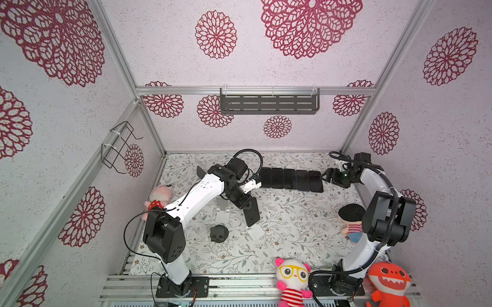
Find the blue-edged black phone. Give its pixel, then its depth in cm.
(303, 179), 110.4 cm
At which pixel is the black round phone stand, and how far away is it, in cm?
(219, 233), 85.1 cm
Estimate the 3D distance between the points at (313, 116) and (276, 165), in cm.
35.3
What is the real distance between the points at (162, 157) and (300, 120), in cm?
91.6
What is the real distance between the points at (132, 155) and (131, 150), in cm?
2.7
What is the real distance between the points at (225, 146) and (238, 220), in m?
0.52
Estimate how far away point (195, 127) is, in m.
1.13
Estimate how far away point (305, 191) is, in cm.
104.7
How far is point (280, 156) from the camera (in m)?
1.23
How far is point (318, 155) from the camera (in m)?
1.23
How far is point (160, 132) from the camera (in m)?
1.16
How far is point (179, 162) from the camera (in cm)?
118.8
